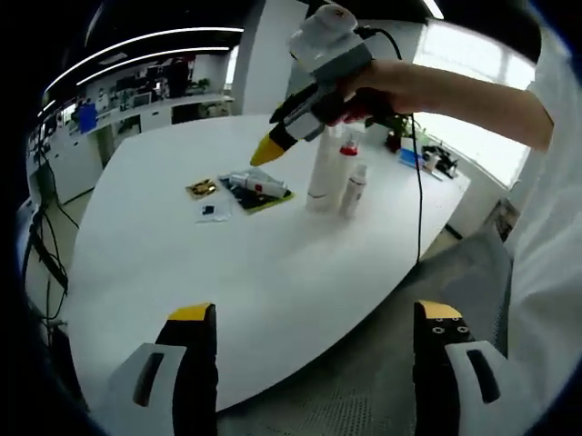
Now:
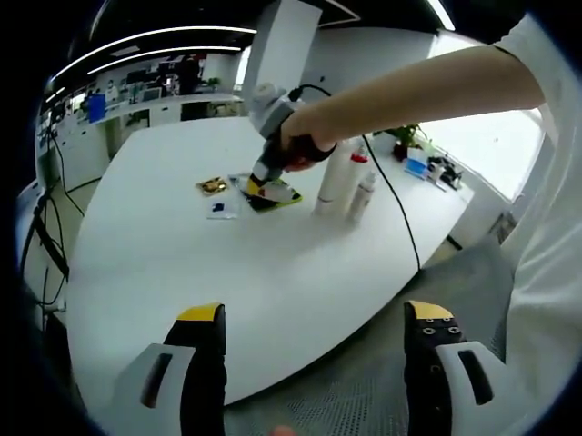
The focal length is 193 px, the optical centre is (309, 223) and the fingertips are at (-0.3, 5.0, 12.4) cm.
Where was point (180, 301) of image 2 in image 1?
[174, 303]
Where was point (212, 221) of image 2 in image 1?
[203, 224]
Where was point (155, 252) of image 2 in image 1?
[148, 258]
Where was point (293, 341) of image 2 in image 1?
[288, 341]
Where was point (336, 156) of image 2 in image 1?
[324, 150]
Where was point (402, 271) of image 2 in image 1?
[400, 264]
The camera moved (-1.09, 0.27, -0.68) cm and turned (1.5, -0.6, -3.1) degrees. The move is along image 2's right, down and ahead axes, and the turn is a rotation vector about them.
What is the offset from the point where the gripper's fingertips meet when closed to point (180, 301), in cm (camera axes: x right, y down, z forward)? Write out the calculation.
In image 1: (174, 303)
Lens distortion: too large to triangulate
Depth by eye: about 18.5 cm
Right of the camera: about -16.1 cm
Down from the camera: about 9.7 cm
From the fingertips = (right, down, depth) - fingertips = (-16.1, 9.7, 18.5) - (-0.3, 5.0, 12.4) = (-15.8, 4.7, 6.1) cm
Between the fingers? no
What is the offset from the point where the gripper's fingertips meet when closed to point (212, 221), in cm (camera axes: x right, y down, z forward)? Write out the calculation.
In image 1: (203, 224)
Lens distortion: too large to triangulate
Depth by eye: about 30.4 cm
Right of the camera: about -16.9 cm
Down from the camera: about -0.4 cm
From the fingertips = (right, down, depth) - fingertips = (-16.9, -0.4, 30.4) - (-0.3, 5.0, 12.4) = (-16.6, -5.4, 18.0) cm
Between the fingers? no
